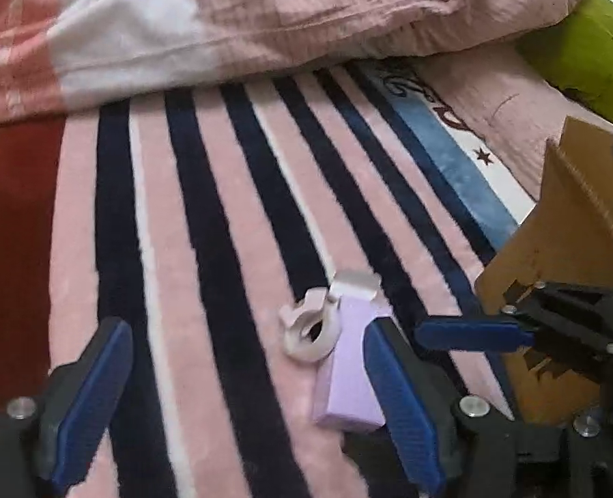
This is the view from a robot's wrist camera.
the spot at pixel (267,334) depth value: 0.272 meters.
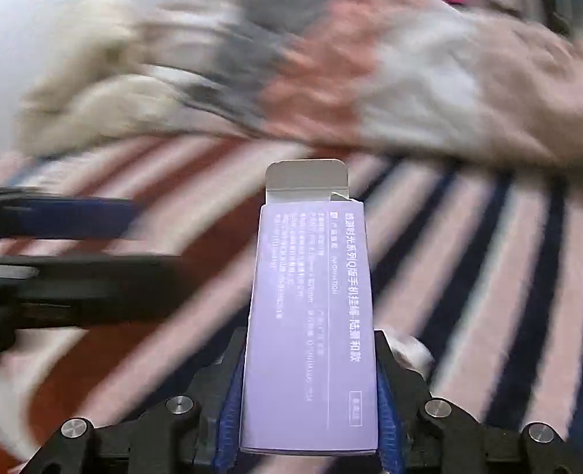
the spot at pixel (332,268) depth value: 0.103 meters.
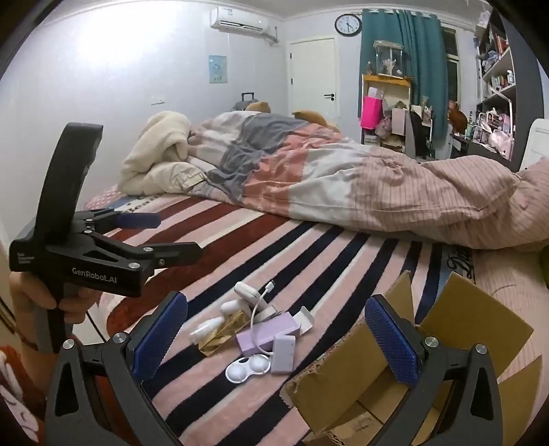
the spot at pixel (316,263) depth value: 0.419 meters.
